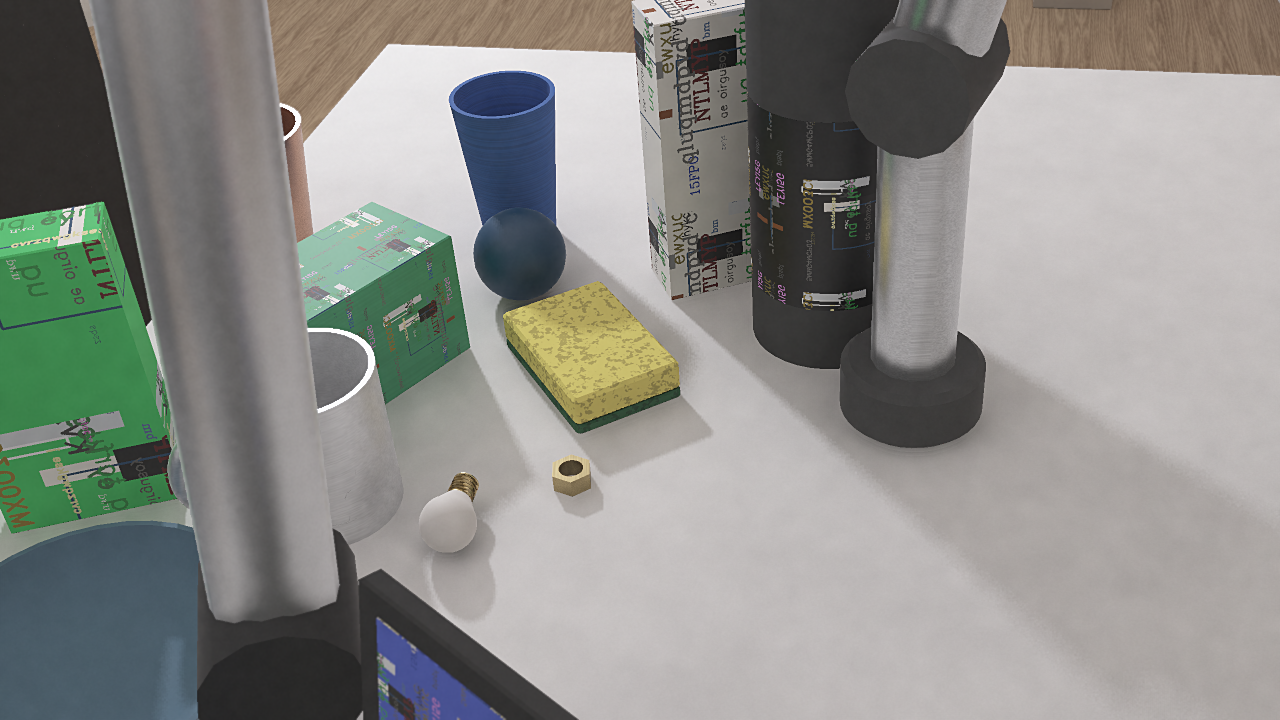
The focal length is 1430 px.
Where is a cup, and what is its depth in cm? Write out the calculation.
Position in the image: (508, 142)
Endpoints: (501, 71), (504, 209)
Size in pixels = sqrt((504 - 501)**2 + (209 - 71)**2) = 138 px
True size ~ 9.0 cm
Distance from the camera = focal length * true size / size in pixels = 1430 * 9.0 / 138 = 93.3 cm
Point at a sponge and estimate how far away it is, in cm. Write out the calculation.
Position in the image: (591, 356)
Endpoints: (544, 392), (636, 319)
Size in pixels = sqrt((636 - 544)**2 + (392 - 319)**2) = 117 px
True size ~ 7.0 cm
Distance from the camera = focal length * true size / size in pixels = 1430 * 7.0 / 117 = 85.6 cm
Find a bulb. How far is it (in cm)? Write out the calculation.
Position in the image: (451, 516)
Endpoints: (446, 552), (449, 487)
Size in pixels = sqrt((449 - 446)**2 + (552 - 487)**2) = 65 px
True size ~ 3.2 cm
Distance from the camera = focal length * true size / size in pixels = 1430 * 3.2 / 65 = 70.4 cm
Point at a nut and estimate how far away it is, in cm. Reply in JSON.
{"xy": [568, 481], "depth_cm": 73.4}
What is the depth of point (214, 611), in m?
0.463
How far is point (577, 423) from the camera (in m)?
0.778
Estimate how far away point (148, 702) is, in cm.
64.2
